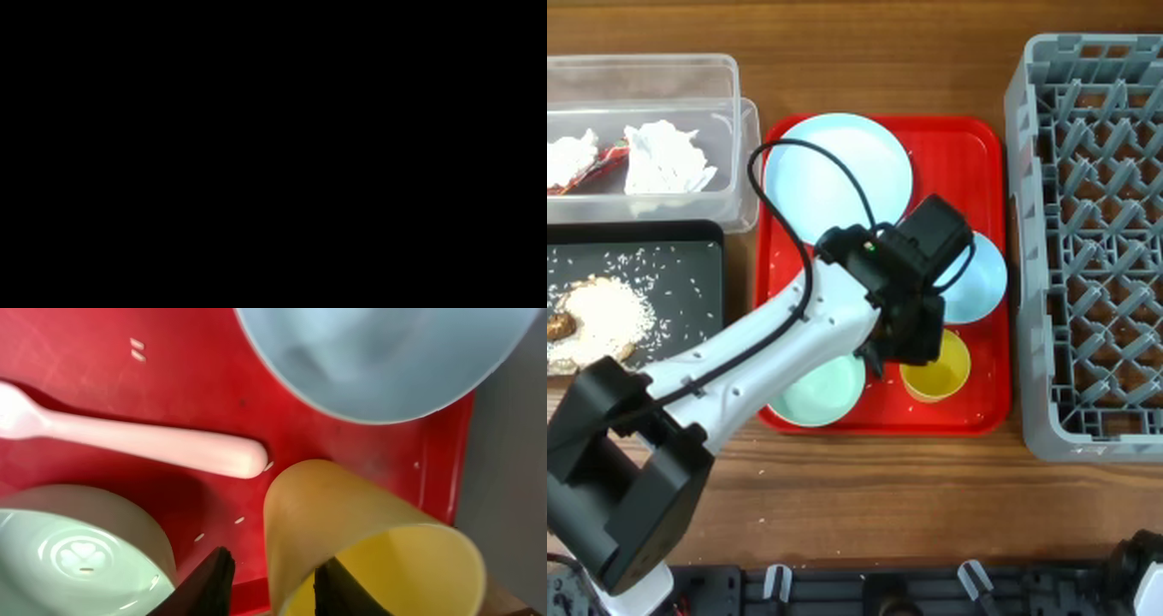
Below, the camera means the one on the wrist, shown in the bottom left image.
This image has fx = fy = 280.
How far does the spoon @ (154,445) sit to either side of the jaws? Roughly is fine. left by 6 centimetres
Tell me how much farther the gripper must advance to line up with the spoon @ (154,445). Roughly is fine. 5 centimetres
